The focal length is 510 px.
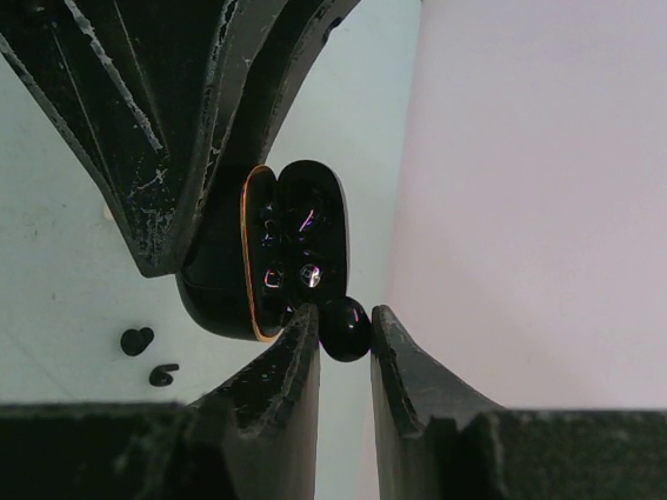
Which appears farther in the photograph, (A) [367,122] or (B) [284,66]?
(A) [367,122]

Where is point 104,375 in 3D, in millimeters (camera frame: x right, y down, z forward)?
(-167, 92, 372)

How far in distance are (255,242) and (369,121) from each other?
62.1 centimetres

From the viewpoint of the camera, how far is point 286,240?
15.7 cm

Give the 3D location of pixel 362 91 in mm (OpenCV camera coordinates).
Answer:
(41, -222, 707)

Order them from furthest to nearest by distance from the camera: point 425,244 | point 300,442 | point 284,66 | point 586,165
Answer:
point 425,244, point 586,165, point 284,66, point 300,442

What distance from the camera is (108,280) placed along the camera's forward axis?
37.2 centimetres

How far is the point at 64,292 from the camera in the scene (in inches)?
13.49

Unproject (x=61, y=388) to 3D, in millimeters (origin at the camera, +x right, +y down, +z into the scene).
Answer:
(-183, 94, 344)

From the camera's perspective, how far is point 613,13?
29.33 inches

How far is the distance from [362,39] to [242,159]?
0.61 meters

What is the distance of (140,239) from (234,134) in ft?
0.13

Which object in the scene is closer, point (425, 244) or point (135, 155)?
point (135, 155)

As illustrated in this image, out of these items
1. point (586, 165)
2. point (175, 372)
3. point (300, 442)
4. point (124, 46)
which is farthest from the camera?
point (586, 165)

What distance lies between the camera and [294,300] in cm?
15.8

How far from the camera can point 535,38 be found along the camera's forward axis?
2.611 feet

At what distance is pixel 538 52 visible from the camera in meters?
0.79

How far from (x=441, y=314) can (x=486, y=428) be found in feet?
2.50

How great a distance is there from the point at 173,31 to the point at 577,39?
2.665 feet

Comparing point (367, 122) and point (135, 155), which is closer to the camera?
point (135, 155)

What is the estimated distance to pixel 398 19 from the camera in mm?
805

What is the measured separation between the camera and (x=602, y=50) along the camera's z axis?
2.429 ft

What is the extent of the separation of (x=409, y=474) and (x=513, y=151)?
79.2cm
